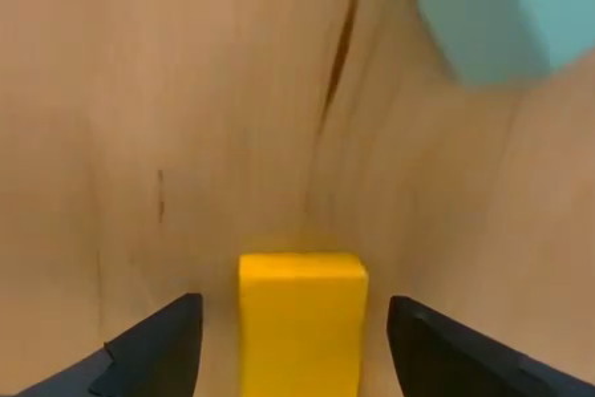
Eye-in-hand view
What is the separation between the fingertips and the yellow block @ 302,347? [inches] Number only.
0.4
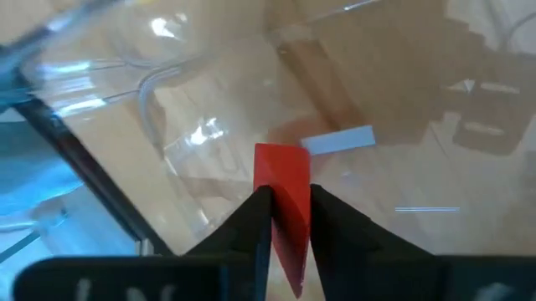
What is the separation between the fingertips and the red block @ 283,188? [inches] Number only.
0.8
